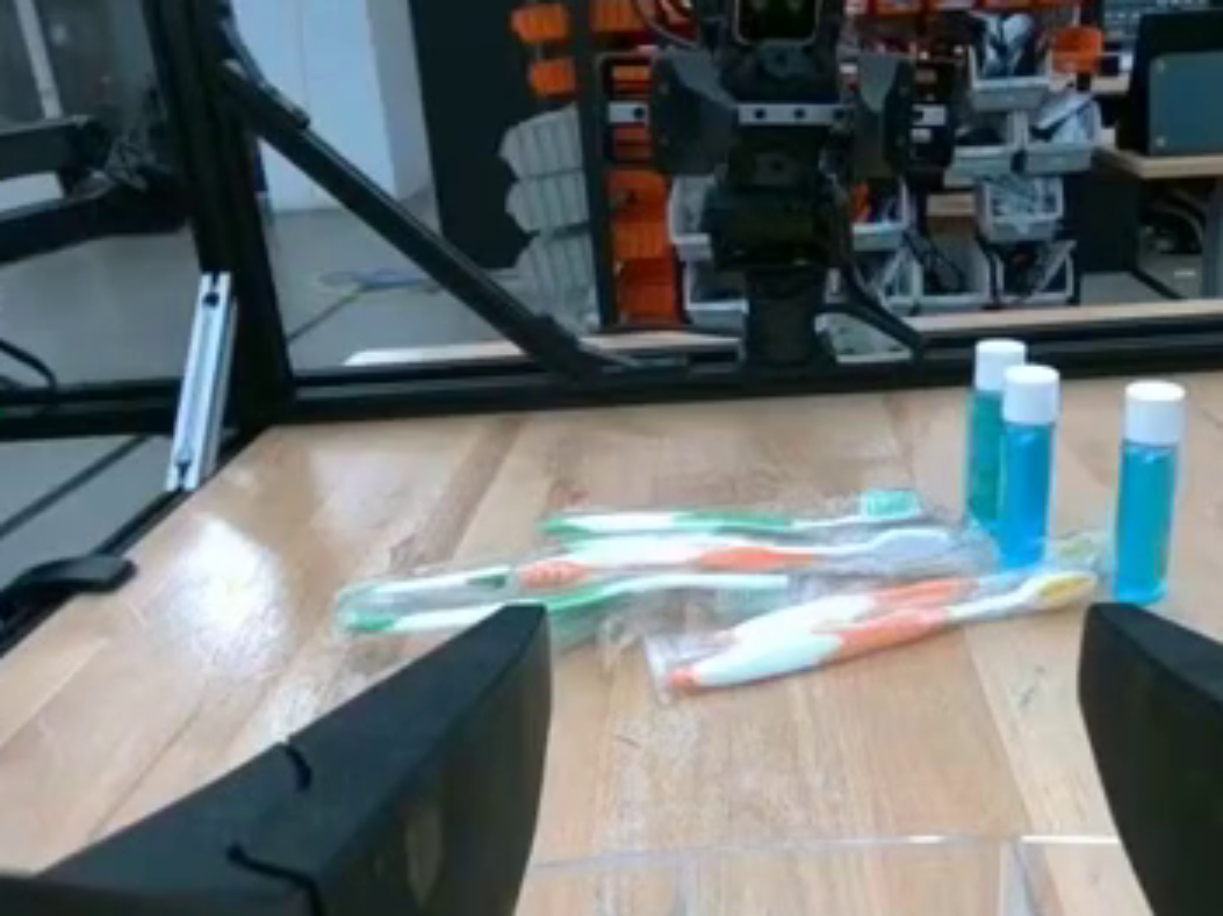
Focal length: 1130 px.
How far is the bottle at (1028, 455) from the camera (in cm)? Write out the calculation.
Real size ≈ 8.8 cm
Endpoints: (1022, 566), (1033, 368)
Size in the image = √((1033 - 1022)² + (566 - 368)²) = 198 px
Distance = focal length × real size / size in the image = 1130 × 8.8 / 198 = 50.2 cm
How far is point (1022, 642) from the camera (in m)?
0.441
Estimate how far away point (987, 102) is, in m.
2.138
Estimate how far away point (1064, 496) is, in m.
0.569
